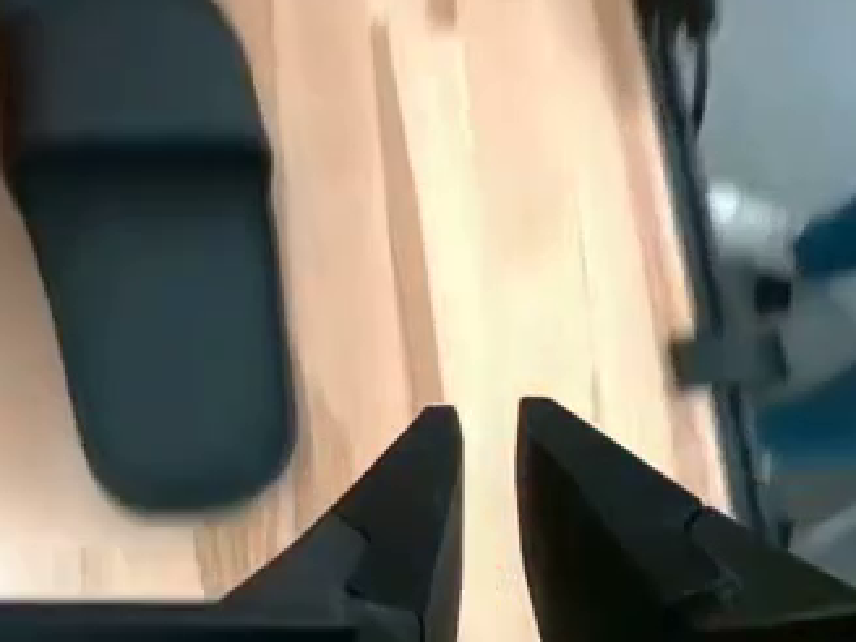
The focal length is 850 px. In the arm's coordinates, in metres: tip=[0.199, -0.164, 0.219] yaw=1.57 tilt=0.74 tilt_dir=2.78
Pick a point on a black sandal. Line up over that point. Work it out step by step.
Black sandal: pixel (142, 210)
Going straight down, the gripper lands at: (263, 539)
Error right in the image ≈ -0.055 m
Error up in the image ≈ 0.111 m
Image right, in the arm's axes = (cos(yaw), sin(yaw)) = (cos(1.57), sin(1.57)) = (0.001, 1.000)
Image up, in the arm's axes = (-sin(yaw), cos(yaw)) = (-1.000, 0.001)
Move = error right · image right + error up · image up = -0.055 · (0.001, 1.000) + 0.111 · (-1.000, 0.001) = (-0.111, -0.055) m
Goal = tip + move = (0.199, -0.164) + (-0.111, -0.055) = (0.088, -0.219) m
Length of the move = √((-0.111)² + (-0.055)²) = 0.124 m
Lined up before the move (within 0.02 m)? 0.124 ≥ 0.02, so no
